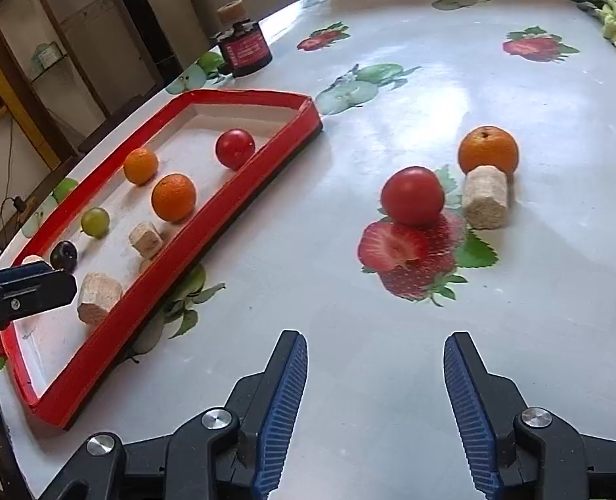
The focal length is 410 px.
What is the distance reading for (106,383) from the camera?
0.227 metres

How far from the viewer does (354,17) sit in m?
0.494

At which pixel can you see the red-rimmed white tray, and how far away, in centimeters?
(126,312), 22.5 centimeters

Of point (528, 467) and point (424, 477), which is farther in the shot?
point (424, 477)

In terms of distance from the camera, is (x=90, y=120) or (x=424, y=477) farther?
(x=90, y=120)

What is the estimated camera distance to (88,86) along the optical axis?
5.788 feet

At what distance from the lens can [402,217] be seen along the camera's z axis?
21.1 centimetres

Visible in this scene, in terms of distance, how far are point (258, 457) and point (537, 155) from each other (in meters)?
0.233

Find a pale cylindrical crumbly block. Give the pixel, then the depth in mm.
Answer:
(485, 199), 184 mm

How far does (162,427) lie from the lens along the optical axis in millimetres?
194

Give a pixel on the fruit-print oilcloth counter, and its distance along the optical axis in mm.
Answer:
(592, 312), 147 mm

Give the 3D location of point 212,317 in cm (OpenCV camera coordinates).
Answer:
(-5.6, 3.9, 23.0)

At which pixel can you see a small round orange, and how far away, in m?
(488, 149), 0.199 m

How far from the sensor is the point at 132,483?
0.070 meters

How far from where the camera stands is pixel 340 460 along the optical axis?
153 millimetres

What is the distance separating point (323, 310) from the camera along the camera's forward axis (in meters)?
0.205

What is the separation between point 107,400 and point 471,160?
0.854ft

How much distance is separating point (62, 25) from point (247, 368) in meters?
2.287

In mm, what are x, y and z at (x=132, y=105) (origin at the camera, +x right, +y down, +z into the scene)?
(-818, -637, 1633)

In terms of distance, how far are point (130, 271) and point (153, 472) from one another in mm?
239

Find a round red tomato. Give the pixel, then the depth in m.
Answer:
(413, 195), 0.201 m

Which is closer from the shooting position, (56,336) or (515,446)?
(515,446)
